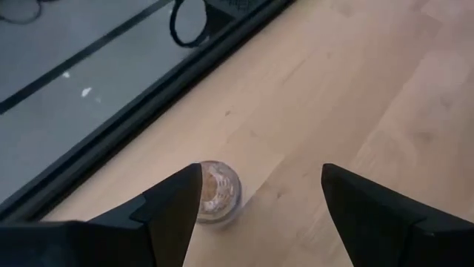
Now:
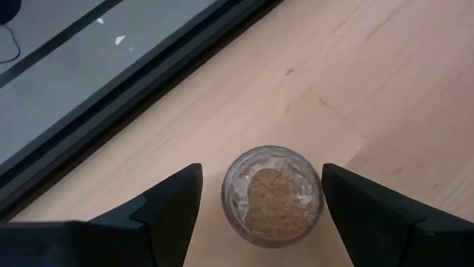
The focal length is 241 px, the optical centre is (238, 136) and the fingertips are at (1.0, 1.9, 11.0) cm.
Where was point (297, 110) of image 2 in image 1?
[235, 139]
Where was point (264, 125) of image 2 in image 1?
[212, 152]
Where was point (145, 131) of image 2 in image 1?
[124, 163]
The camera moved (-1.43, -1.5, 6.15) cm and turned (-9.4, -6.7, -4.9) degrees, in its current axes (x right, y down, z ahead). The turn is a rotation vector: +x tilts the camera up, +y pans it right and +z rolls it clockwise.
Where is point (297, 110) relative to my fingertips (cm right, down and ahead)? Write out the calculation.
In image 1: (235, 139)
Lens distortion: small
Without the rotation = (235, 139) rotated by (9.4, 6.7, 4.9) degrees = (265, 100)
Parallax in x = 265 - 297 = -32 px
Pixels from centre = 265 - 238 = 27 px
Depth = (focal length * move right - pixels from centre * move ahead) / parallax = (241 * (-1.43) - 27 * 6.15) / (-32) = (-344.63 - 166.05) / (-32) = -510.68 / (-32) = 16.0 cm
Right of the camera = (x - centre x) * depth / focal length = (297 - 238) * 16.0 / 241 = 3.9 cm
Down from the camera = (y - centre y) * depth / focal length = (110 - 136) * 16.0 / 241 = -1.7 cm
Offset = (right, down, depth) - fingertips = (3.9, -1.7, 16.0) - (1.0, 1.9, 11.0) = (2.9, -3.6, 5.0) cm
Between the fingers? no
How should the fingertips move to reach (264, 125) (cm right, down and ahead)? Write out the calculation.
In image 1: (212, 152)
Lens distortion: small
Without the rotation = (212, 152) rotated by (9.4, 6.7, 4.9) degrees = (241, 111)
Parallax in x = 241 - 264 = -23 px
Pixels from centre = 241 - 238 = 3 px
Depth = (focal length * move right - pixels from centre * move ahead) / parallax = (241 * (-1.43) - 3 * 6.15) / (-23) = (-344.63 - 18.45) / (-23) = -363.08 / (-23) = 15.8 cm
Right of the camera = (x - centre x) * depth / focal length = (264 - 238) * 15.8 / 241 = 1.7 cm
Down from the camera = (y - centre y) * depth / focal length = (125 - 136) * 15.8 / 241 = -0.7 cm
Offset = (right, down, depth) - fingertips = (1.7, -0.7, 15.8) - (1.0, 1.9, 11.0) = (0.7, -2.6, 4.8) cm
Between the fingers? no
